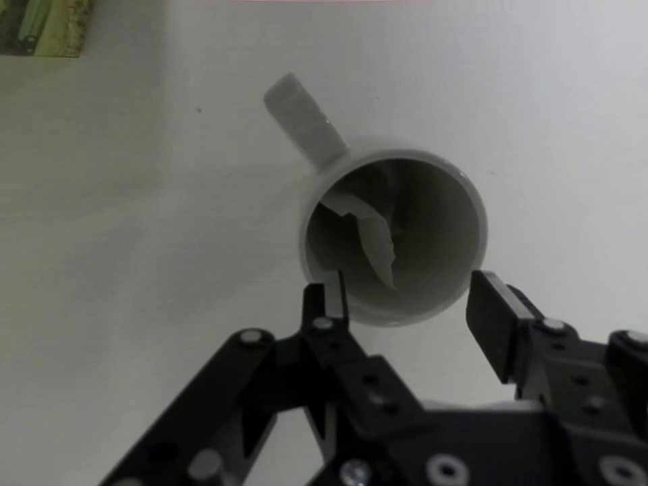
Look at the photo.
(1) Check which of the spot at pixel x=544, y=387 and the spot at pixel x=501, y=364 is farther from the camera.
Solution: The spot at pixel x=501, y=364.
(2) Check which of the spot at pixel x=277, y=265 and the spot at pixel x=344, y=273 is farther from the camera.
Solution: The spot at pixel x=277, y=265.
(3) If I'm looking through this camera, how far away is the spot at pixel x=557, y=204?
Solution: Approx. 287 millimetres.
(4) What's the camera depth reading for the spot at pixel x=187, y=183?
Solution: Approx. 272 millimetres.
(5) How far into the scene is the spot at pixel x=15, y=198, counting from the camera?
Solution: Approx. 270 millimetres.
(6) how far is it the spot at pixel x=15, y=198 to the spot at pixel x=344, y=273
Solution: Approx. 190 millimetres.
